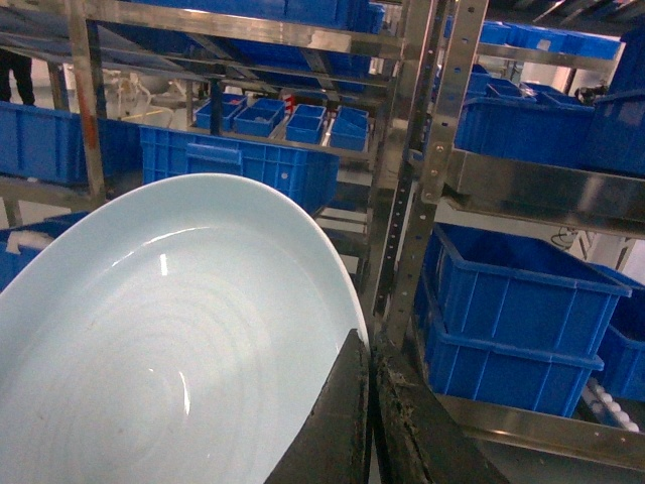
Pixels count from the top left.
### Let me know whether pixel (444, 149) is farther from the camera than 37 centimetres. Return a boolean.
True

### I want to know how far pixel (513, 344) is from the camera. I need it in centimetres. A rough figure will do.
Approx. 91 centimetres

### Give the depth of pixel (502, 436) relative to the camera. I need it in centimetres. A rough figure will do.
Approx. 94 centimetres

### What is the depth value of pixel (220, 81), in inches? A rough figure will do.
Approx. 61 inches

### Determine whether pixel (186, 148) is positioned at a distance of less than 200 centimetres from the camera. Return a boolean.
True

